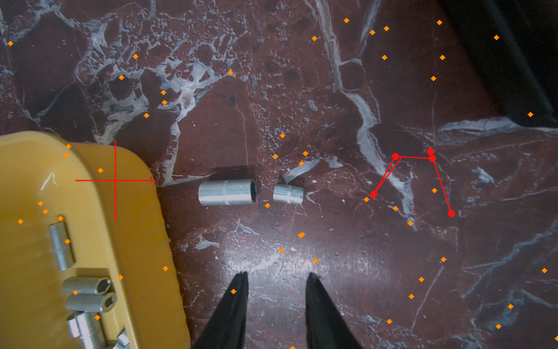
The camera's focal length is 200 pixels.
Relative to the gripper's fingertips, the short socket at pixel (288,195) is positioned 1.0 cm to the right, 0.1 cm up and 7.1 cm forward.
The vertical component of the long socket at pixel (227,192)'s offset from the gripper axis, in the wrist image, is 0.2 cm up.
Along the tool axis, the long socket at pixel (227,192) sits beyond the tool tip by 7.4 cm.
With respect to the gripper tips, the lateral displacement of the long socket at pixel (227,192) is 4.0 cm to the left.
